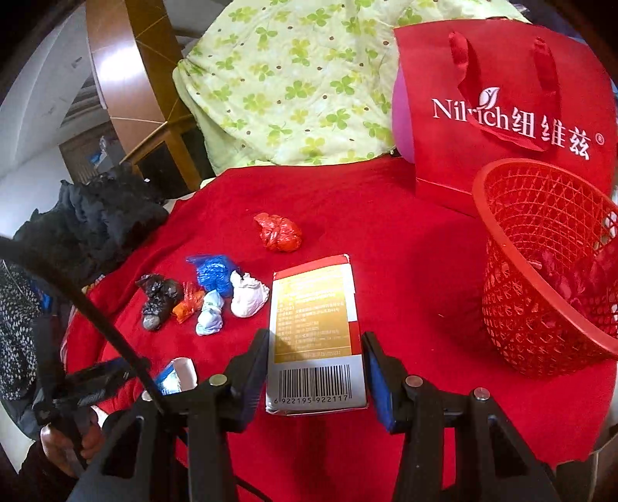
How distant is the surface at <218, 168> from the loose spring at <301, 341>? This photo doesn't show any loose spring.
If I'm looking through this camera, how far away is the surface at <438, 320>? It's roughly 227 mm from the lens.
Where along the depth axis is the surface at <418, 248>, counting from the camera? Roughly 316 mm from the viewpoint.
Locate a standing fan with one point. This photo doesn't show any standing fan.
